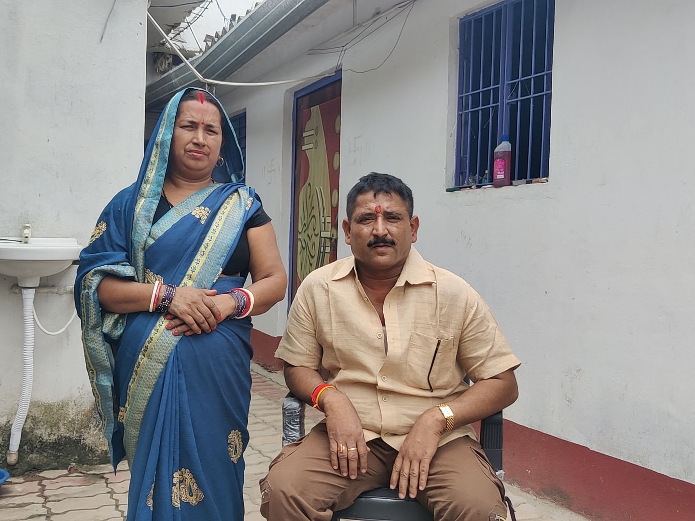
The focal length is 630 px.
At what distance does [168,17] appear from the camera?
6.42 m

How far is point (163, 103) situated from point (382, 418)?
22.5 ft

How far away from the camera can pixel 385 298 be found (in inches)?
86.0

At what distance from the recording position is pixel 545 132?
3.67 metres

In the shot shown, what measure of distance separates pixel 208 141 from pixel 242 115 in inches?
222

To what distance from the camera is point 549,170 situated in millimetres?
3573

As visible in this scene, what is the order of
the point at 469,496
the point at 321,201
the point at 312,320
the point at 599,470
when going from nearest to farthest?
the point at 469,496 → the point at 312,320 → the point at 599,470 → the point at 321,201

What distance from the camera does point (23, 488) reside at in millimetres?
3370

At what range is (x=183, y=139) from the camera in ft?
7.04

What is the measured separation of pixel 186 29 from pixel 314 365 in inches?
237

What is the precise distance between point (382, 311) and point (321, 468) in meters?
0.55

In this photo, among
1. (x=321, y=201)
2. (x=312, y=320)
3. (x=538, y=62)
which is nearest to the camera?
(x=312, y=320)

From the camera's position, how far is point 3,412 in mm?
3508

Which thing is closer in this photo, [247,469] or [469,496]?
[469,496]

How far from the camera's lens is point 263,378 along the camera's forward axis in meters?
6.45

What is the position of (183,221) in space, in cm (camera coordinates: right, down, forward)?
(-56, -13, 211)

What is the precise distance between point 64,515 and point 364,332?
6.56 feet

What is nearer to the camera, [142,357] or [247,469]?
[142,357]

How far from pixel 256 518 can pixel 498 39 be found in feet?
10.5

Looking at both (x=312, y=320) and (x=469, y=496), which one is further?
(x=312, y=320)

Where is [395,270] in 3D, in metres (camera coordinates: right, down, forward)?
(0.17, 0.03, 2.22)

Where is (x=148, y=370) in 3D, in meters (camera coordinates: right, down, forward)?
(-0.65, 0.36, 2.02)

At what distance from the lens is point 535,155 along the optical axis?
3822 mm
